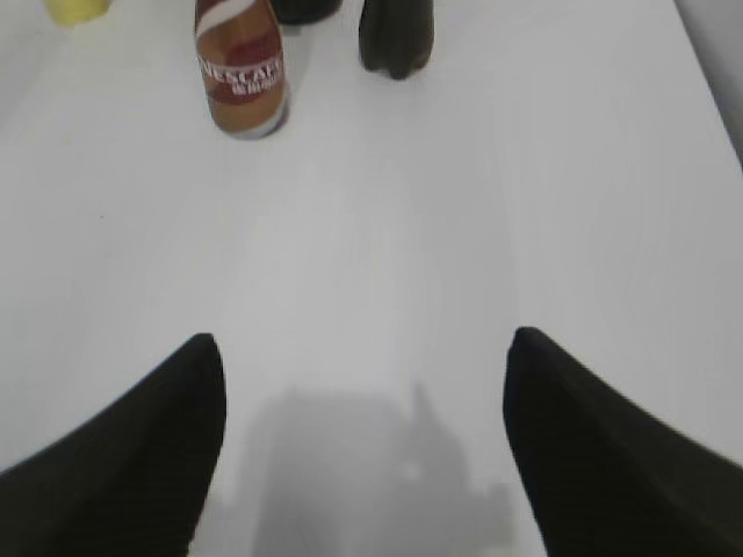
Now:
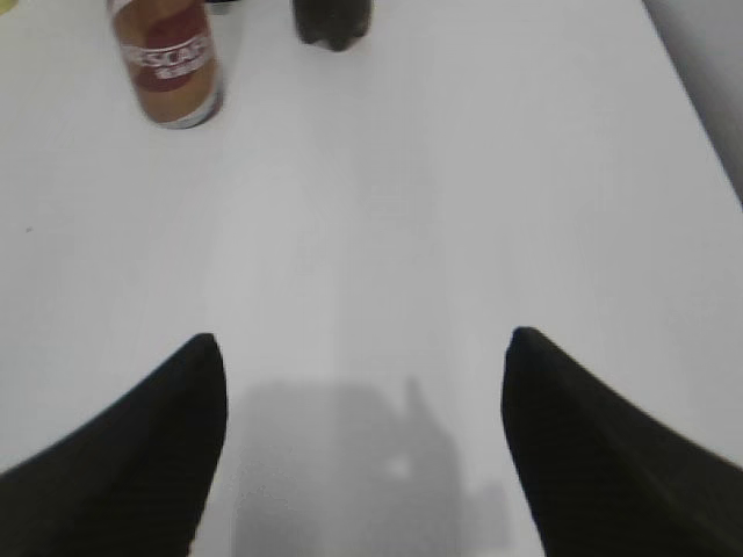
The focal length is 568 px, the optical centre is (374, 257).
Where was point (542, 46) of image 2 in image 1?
[687, 36]
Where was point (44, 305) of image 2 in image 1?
[140, 226]
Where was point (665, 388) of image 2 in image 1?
out of view
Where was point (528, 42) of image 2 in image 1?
[672, 28]
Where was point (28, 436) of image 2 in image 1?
[109, 348]
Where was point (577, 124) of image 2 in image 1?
[712, 127]
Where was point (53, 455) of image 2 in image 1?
on the gripper
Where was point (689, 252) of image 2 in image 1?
out of view
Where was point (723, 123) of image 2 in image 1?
out of view
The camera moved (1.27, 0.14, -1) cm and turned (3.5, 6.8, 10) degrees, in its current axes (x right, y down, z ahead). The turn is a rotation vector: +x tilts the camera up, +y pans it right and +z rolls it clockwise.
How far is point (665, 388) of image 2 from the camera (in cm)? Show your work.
Match in image 1: out of view, so can't triangulate
Depth by eye ≈ 29.6 cm
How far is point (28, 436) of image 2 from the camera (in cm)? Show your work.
Match in image 1: (109, 348)
Lens distortion: small
Corrected for the turn = (109, 348) rotated by (-3.5, -6.8, -10) degrees = (42, 446)
Shift in x = 42 − 28 = 14 px
Pixels from centre = 42 − 374 = -332 px
Depth = (focal length × move right − pixels from centre × move ahead) / shift = (568 × 1.27 − (-332) × (-1)) / 14 = (721.36 − 332) / 14 = 389.36 / 14 = 27.8 cm
